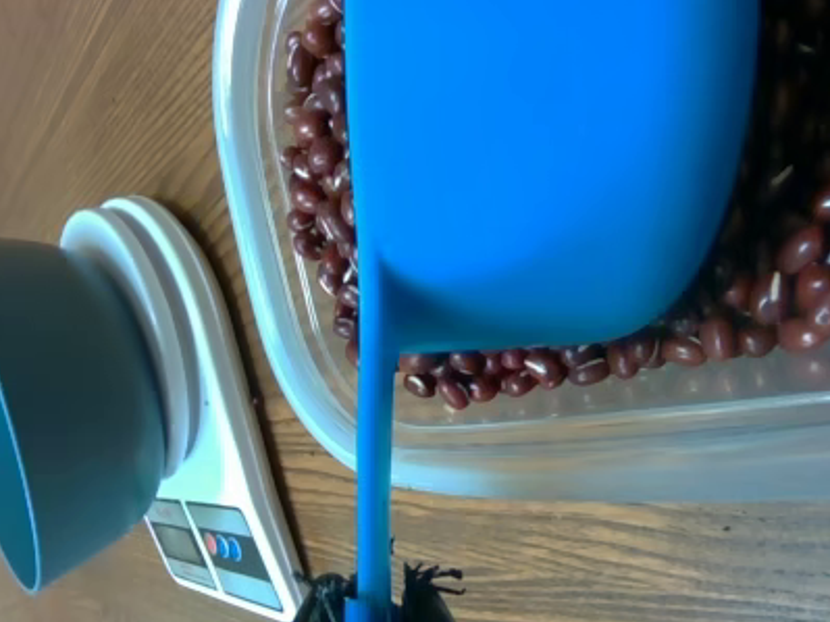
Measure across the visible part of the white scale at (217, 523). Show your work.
Actual size ~ 21.4 cm
Edge pixels: (119, 198), (245, 607)
Apparent size = sqrt((245 - 119)**2 + (607 - 198)**2) = 428 px
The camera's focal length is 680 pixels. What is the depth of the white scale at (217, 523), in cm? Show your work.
Depth = focal length * actual size / apparent size = 680 * 21.4 / 428 = 34.0 cm
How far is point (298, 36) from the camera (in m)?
0.134
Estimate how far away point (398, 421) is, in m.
0.151
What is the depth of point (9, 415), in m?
0.239
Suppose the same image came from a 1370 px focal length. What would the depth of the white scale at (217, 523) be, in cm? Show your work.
Depth = focal length * actual size / apparent size = 1370 * 21.4 / 428 = 68.5 cm
